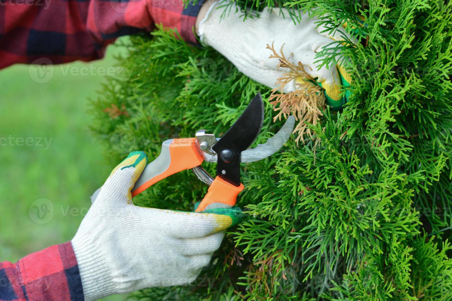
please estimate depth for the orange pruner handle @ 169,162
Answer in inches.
About 22.9 in.
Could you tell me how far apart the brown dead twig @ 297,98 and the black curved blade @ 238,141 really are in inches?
About 2.6 in.
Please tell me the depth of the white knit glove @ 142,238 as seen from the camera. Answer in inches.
About 22.8 in.
